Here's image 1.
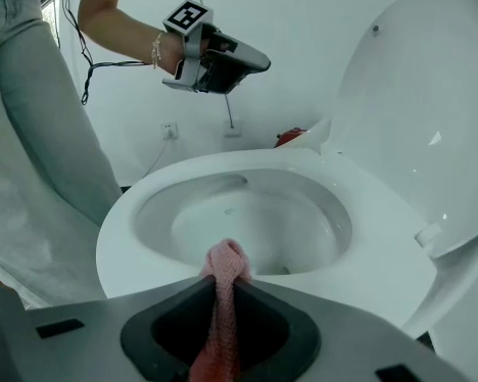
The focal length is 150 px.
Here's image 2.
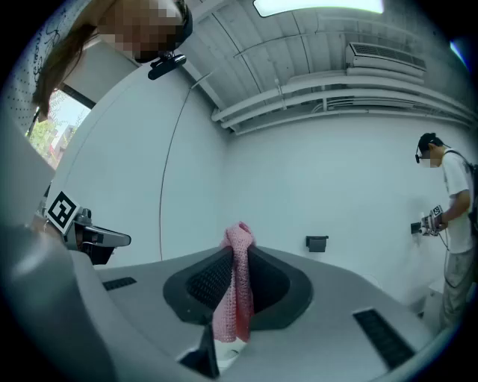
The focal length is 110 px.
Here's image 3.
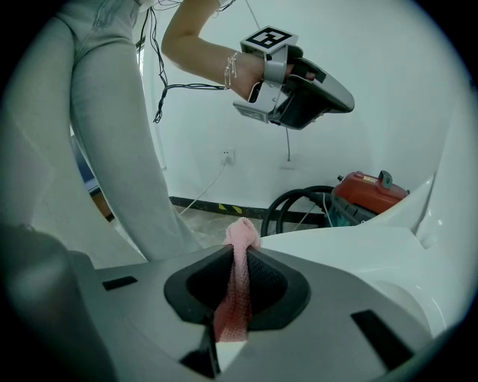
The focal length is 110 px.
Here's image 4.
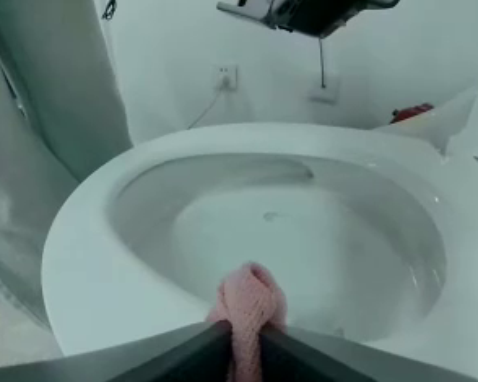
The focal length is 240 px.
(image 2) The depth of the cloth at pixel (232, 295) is 3 inches.
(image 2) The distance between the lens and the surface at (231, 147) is 70 inches.
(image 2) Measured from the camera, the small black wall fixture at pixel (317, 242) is 30 inches away.
